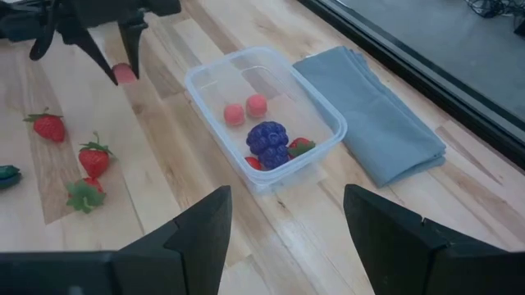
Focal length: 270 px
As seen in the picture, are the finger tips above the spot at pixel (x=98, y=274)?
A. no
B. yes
B
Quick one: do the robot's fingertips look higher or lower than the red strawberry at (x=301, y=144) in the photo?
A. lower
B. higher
A
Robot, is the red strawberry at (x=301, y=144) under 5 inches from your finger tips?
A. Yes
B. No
B
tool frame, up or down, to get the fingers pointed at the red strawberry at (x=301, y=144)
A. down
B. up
A
